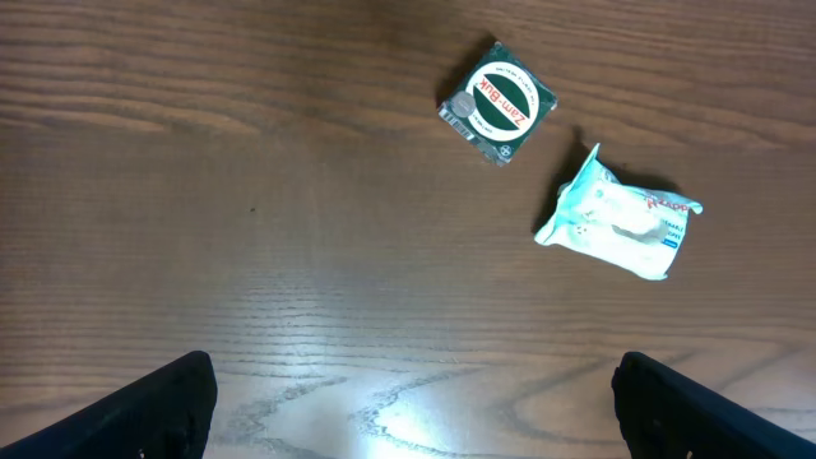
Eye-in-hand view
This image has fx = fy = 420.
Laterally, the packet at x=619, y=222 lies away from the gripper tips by 0.155 m right.
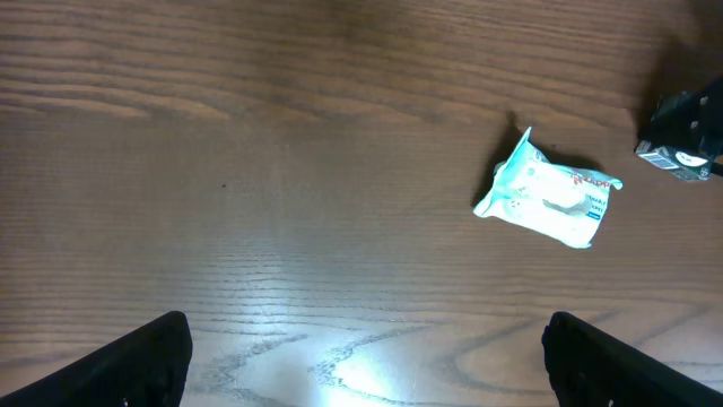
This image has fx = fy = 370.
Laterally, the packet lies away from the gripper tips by 0.155 m right.
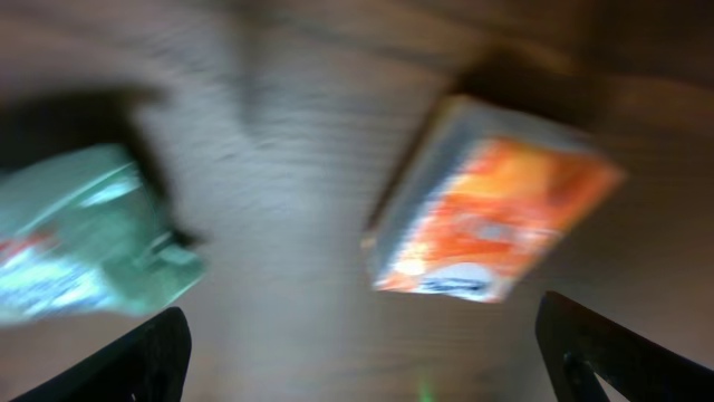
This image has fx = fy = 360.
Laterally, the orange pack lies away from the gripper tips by 0.044 m right.
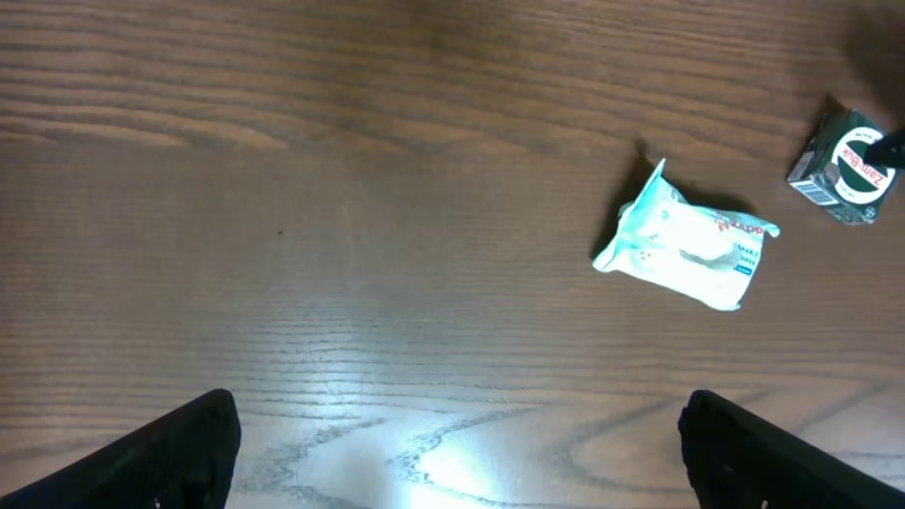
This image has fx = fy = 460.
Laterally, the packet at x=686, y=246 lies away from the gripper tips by 0.155 m right.
